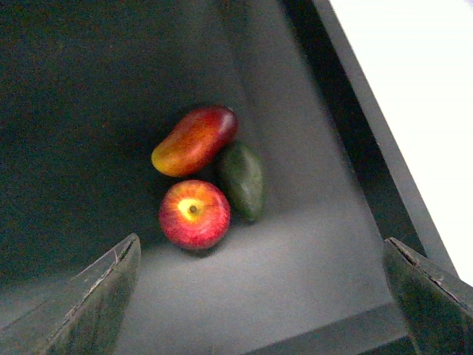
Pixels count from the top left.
Query: How far is it from the fingertips to the red apple at <194, 211>? Give it in centimeters.
Result: 19.3 centimetres
